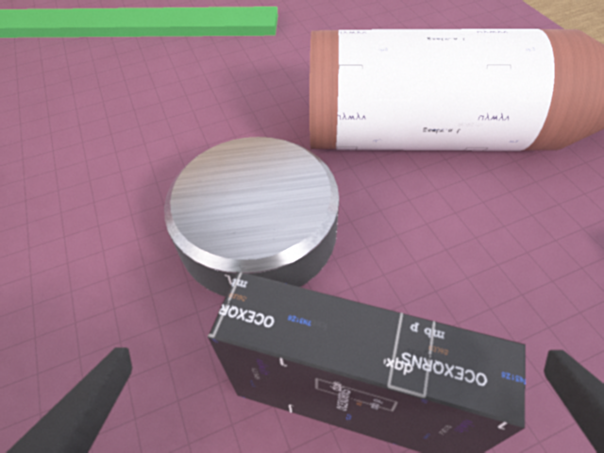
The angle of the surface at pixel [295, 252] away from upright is 44 deg.
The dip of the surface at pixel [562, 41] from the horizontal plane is 3 deg.
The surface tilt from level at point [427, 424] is 90 deg.
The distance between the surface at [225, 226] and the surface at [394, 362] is 10.2 centimeters.
